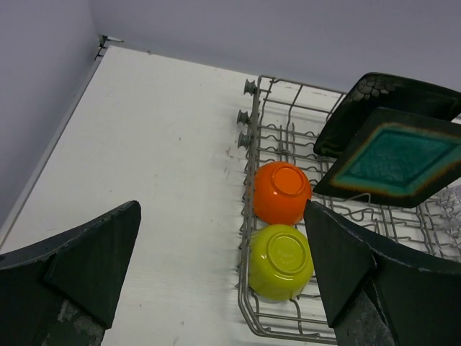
Suppose a sheet of paper hides the photo's left half. Would most of the dark plate seen at (377, 90) be hidden?
no
Would the NumPy slice img[:, img.shape[1] // 2:] include the part of the dark plate seen at (377, 90)?
yes
